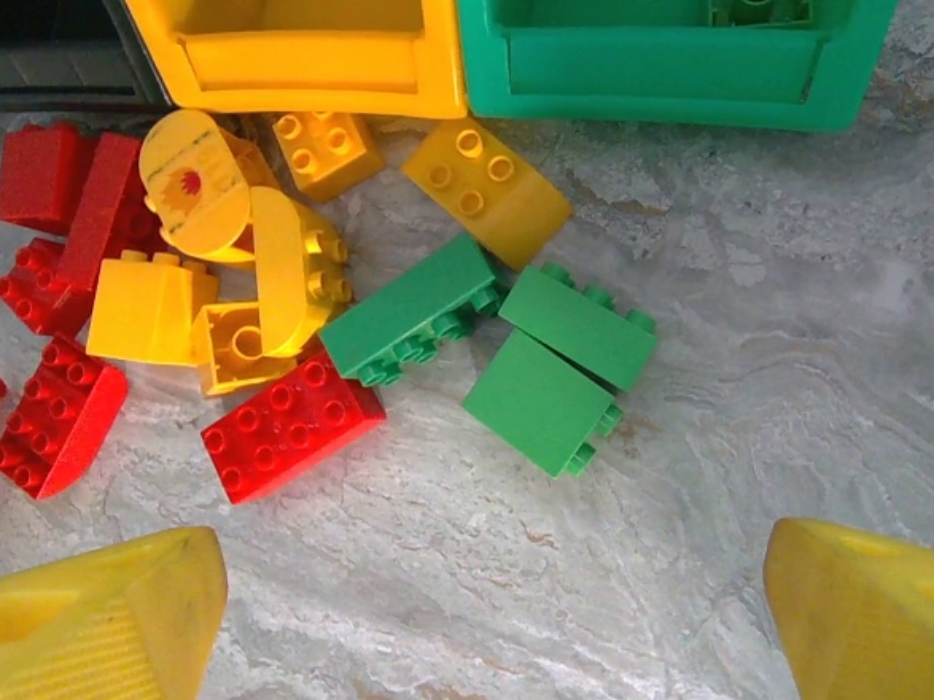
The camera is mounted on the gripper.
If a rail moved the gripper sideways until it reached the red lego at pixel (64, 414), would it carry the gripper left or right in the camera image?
left

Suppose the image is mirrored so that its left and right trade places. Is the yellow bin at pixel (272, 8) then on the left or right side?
right

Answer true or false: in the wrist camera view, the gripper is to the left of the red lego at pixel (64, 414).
false

